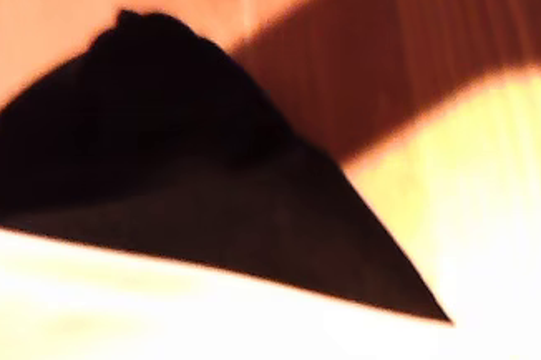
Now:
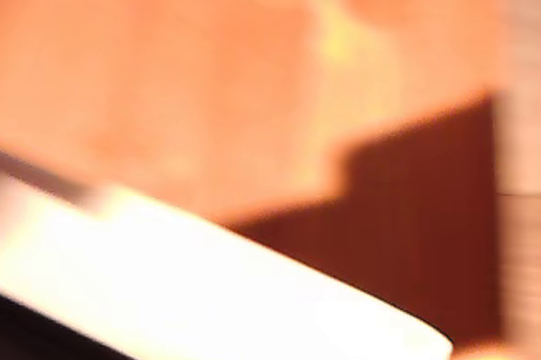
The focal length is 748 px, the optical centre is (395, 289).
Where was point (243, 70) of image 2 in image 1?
out of view
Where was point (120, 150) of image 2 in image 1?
out of view
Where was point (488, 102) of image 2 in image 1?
out of view
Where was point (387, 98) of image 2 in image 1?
out of view
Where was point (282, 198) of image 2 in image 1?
out of view
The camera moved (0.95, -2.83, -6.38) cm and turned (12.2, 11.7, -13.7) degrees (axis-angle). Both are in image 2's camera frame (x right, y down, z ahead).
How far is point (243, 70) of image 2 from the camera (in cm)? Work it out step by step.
Same point in image 1: out of view, so can't triangulate
Depth ≈ 33.6 cm
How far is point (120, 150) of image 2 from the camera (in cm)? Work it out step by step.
Same point in image 1: out of view, so can't triangulate
Depth ≈ 31.3 cm
